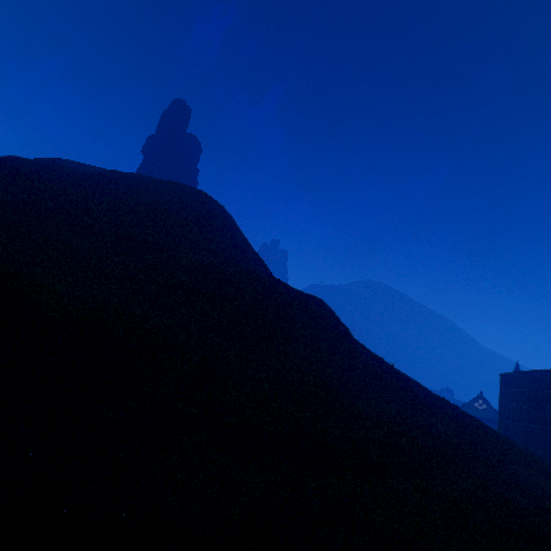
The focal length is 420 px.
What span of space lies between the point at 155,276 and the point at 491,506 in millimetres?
20066

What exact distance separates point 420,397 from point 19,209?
3309 cm

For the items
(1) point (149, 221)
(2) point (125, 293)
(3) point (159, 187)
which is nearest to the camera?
(2) point (125, 293)

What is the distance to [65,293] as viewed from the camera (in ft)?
57.1

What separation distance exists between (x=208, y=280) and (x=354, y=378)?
43.5ft

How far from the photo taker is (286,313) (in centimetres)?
2848

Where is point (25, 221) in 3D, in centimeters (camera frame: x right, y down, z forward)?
(-1542, -331, 2489)

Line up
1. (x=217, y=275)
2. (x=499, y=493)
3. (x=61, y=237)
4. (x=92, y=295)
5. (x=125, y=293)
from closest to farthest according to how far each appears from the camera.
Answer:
(x=92, y=295), (x=125, y=293), (x=499, y=493), (x=61, y=237), (x=217, y=275)

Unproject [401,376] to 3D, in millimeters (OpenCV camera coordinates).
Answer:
(10263, 8215, 36155)

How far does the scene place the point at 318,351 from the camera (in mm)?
28549

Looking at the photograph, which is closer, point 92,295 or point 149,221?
point 92,295

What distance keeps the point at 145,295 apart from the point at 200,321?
3639 millimetres

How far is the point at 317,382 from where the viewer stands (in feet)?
71.6

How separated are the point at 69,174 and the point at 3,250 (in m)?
21.3

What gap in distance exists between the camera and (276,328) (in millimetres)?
26090

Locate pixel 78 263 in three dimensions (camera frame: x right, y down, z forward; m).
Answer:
(-11.64, -0.70, 24.16)

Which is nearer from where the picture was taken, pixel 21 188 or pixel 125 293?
pixel 125 293

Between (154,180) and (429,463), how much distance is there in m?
41.5

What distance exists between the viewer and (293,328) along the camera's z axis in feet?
90.3

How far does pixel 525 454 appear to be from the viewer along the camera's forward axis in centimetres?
3440

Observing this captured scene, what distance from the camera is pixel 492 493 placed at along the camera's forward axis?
22273 mm

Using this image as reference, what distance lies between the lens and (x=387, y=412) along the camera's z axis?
2922 cm

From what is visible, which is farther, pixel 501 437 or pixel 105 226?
pixel 501 437
